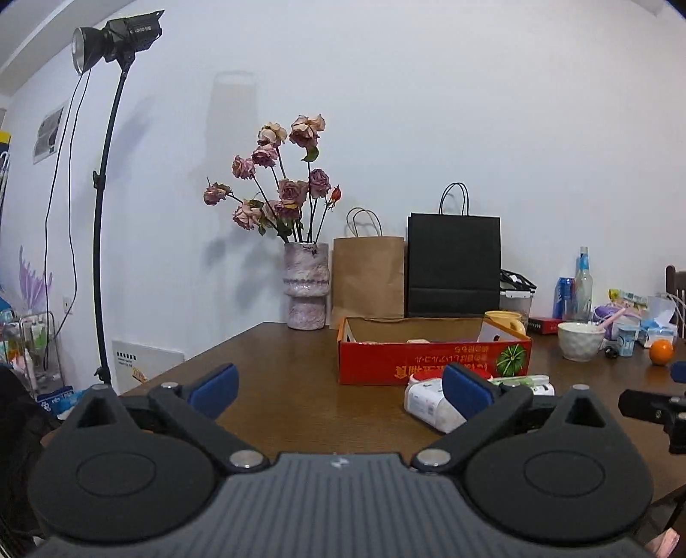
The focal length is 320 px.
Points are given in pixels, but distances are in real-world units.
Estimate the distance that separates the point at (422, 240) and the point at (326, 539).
approx 81.7 cm

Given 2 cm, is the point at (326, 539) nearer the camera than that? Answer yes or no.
No.

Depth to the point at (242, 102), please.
The depth is 95.7 cm.

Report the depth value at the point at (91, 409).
Somewhere near 6.7 cm.

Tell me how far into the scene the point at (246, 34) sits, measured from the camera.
The point at (246, 34) sits about 93.1 cm away.

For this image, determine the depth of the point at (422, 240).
Its depth is about 81.1 cm.

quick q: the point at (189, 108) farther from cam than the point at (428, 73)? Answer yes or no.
Yes.

